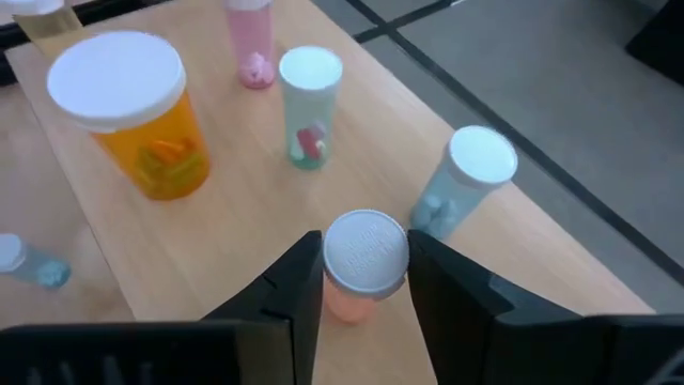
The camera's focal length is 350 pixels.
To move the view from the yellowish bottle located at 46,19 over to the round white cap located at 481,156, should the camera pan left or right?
right

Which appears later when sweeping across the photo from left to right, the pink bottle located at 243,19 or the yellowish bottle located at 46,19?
the pink bottle

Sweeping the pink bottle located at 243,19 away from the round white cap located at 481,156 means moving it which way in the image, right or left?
left

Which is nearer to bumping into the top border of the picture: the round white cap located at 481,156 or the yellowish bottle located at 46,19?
the yellowish bottle

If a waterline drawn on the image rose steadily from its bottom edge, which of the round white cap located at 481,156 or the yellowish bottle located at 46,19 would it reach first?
the round white cap

